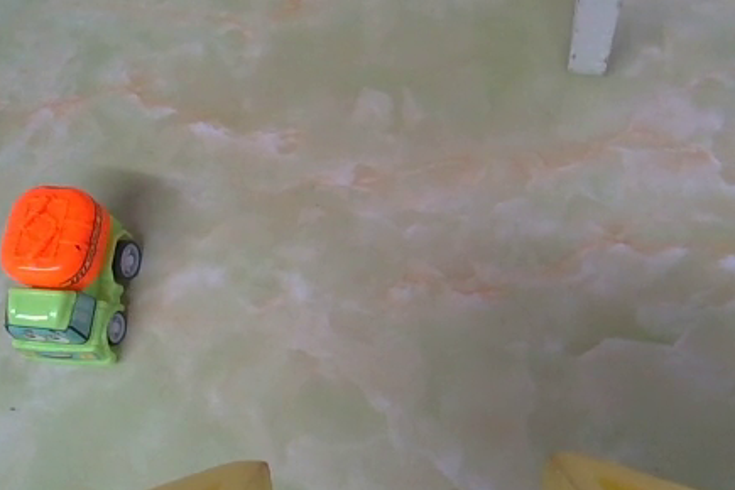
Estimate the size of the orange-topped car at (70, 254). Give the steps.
Physical span ≈ 5.1 cm
Endpoints: (57, 358), (79, 189)
Span in the image = √((79 − 57)² + (358 − 189)²) = 170 px
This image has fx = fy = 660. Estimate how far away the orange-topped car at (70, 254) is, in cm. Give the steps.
Depth = focal length × physical span / span in the image = 660 × 5.1 / 170 = 19.8 cm
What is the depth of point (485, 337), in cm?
19.2
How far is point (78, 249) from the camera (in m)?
0.185
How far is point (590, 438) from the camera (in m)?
0.178
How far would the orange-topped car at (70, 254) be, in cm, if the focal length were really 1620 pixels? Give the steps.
Depth = focal length × physical span / span in the image = 1620 × 5.1 / 170 = 48.6 cm
